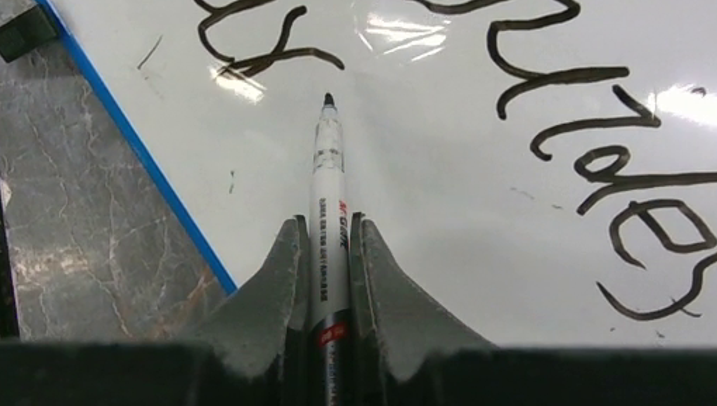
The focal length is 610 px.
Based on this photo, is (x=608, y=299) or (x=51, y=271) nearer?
(x=608, y=299)

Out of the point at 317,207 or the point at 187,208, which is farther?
the point at 187,208

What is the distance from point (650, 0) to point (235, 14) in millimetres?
129

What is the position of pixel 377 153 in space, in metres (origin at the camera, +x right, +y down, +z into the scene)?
(0.006, -0.017, 0.212)

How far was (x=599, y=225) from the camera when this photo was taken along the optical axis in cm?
20.1

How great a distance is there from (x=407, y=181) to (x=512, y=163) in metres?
0.037

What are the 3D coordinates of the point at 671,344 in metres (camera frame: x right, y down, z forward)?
(0.107, 0.048, 0.213)

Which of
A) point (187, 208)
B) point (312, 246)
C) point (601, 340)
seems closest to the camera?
point (312, 246)

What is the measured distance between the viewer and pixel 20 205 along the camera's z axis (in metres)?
0.253

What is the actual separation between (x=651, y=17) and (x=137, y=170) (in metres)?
0.208

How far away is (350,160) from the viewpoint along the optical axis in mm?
216

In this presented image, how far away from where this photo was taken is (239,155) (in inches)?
9.01

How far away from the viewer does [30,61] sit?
247mm

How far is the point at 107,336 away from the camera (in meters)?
0.270

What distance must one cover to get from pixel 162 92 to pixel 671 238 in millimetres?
184

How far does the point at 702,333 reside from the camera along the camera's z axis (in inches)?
8.19

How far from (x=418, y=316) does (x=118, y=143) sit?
214 millimetres

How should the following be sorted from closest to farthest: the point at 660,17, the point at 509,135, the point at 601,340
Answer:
the point at 660,17, the point at 509,135, the point at 601,340

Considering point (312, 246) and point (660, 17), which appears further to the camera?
point (660, 17)

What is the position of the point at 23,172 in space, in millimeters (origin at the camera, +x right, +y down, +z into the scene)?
(-142, -13, 251)

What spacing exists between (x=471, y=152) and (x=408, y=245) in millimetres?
44

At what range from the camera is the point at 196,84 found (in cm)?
22.1

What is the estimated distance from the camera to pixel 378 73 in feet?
0.655
